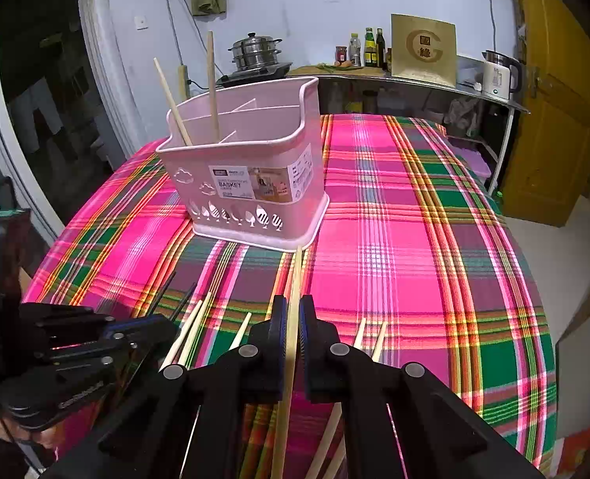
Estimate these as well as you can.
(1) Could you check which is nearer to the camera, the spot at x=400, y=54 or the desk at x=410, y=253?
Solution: the desk at x=410, y=253
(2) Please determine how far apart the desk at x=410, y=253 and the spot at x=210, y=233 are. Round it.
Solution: ~21 cm
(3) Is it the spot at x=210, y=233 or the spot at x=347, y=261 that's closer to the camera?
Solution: the spot at x=347, y=261
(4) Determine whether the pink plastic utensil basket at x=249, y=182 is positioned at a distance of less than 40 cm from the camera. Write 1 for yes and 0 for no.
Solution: 1
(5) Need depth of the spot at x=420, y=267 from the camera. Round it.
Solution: ~19 cm
